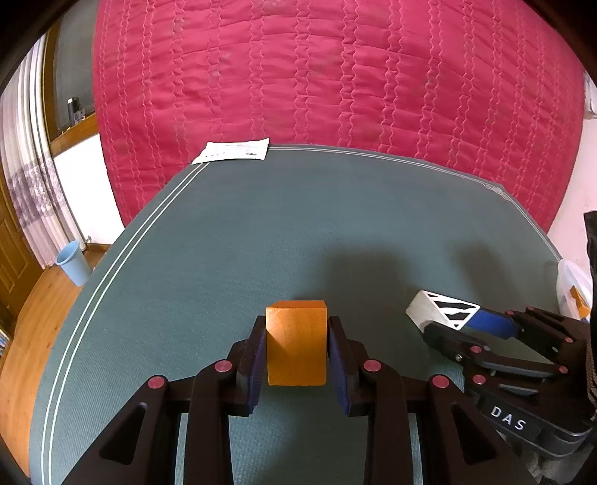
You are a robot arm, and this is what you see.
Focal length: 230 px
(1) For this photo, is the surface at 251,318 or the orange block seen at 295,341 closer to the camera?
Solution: orange block seen at 295,341
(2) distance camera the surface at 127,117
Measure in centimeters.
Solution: 40.9
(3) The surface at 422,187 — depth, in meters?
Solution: 0.335
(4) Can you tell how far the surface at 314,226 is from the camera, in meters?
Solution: 0.243
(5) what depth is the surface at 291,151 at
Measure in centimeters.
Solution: 41.9
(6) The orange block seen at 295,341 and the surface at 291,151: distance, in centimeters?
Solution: 40.6
